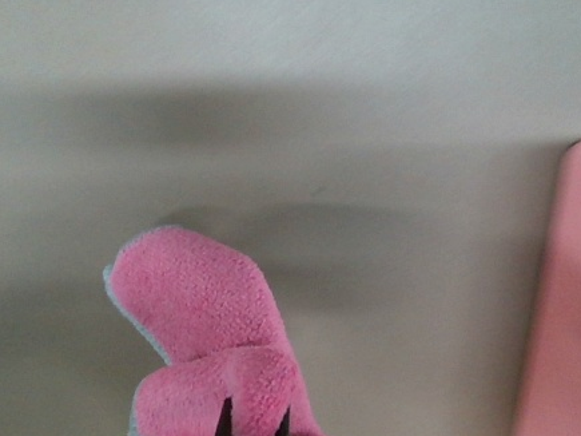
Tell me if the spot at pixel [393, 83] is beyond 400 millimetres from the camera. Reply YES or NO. NO
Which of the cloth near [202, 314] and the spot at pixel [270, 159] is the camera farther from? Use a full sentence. Ranking the cloth near [202, 314] and the spot at pixel [270, 159] by depth, the farther comes out as the spot at pixel [270, 159].
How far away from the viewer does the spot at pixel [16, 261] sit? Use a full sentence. The spot at pixel [16, 261] is at a depth of 279 millimetres.
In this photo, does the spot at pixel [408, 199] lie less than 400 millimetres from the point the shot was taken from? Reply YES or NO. YES
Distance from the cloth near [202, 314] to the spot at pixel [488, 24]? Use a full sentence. Measured point to point, the spot at pixel [488, 24] and the cloth near [202, 314] are 196 millimetres apart.
